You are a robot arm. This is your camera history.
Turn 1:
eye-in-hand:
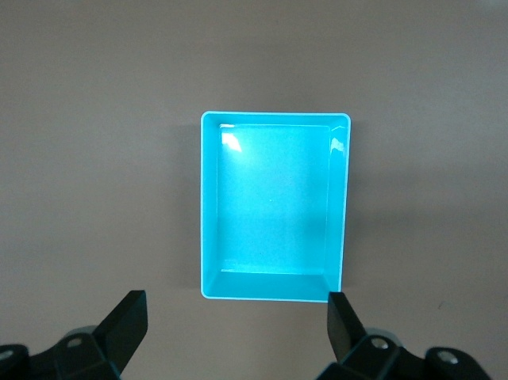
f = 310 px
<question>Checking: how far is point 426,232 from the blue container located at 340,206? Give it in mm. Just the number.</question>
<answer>216</answer>
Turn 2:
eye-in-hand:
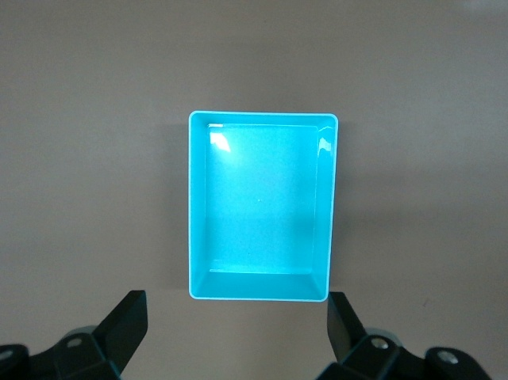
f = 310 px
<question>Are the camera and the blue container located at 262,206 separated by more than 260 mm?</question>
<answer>yes</answer>
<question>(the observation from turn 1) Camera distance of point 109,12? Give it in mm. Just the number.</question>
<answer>581</answer>
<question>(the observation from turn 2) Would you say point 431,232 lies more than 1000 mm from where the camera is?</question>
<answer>no</answer>
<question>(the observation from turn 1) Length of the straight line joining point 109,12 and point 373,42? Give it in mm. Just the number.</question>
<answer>502</answer>
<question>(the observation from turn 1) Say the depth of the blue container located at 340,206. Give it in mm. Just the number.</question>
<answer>540</answer>
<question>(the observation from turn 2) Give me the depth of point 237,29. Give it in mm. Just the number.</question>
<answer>576</answer>
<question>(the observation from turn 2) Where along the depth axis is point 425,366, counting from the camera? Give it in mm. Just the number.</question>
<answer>99</answer>
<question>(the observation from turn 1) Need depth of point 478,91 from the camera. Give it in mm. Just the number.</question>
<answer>578</answer>
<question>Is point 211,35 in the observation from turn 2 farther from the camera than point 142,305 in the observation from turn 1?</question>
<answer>yes</answer>
